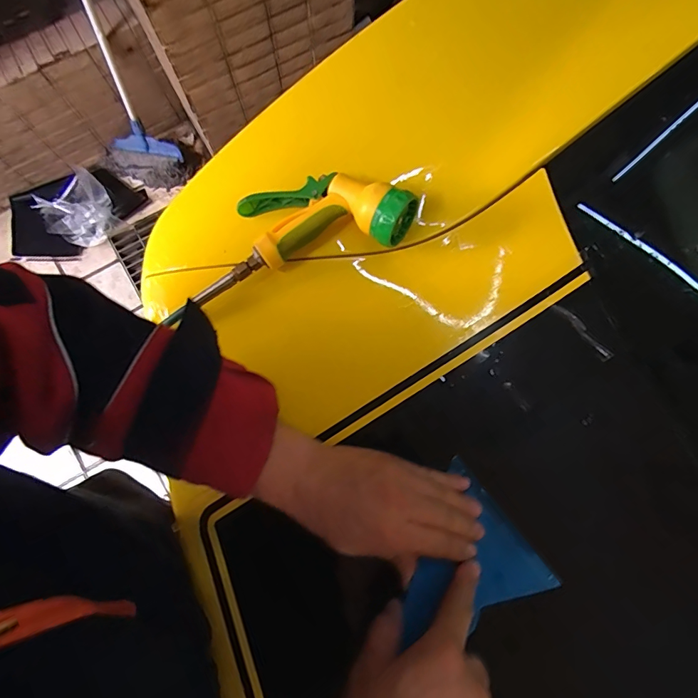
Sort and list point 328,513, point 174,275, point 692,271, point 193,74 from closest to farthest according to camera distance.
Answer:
1. point 328,513
2. point 692,271
3. point 174,275
4. point 193,74

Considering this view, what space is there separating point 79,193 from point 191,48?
2.993ft

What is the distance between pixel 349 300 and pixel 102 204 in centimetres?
169.4

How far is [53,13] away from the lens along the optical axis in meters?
1.503

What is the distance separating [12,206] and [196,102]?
1080 millimetres

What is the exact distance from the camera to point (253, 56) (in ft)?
4.393

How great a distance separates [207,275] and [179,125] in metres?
1.776

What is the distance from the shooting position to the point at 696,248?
0.406 meters

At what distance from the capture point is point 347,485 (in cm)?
34.1

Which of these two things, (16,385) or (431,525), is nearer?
(16,385)

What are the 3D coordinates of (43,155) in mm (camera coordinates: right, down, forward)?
(-1216, -771, 1715)

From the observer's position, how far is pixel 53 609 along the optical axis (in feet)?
0.691

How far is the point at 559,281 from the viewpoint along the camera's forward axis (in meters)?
0.434

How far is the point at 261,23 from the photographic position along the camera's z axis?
49.74 inches

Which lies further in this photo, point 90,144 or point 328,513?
point 90,144

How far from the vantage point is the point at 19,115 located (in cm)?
160.2

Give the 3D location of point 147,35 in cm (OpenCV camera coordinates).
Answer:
(-68.5, -106.6, 146.6)

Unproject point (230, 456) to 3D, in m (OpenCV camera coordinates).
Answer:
(-0.091, 0.082, 0.331)

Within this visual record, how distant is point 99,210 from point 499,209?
1.726 metres

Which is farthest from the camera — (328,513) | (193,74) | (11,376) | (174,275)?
(193,74)

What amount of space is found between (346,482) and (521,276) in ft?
0.919

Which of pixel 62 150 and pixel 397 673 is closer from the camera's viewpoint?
pixel 397 673

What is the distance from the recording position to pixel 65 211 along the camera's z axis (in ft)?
5.730
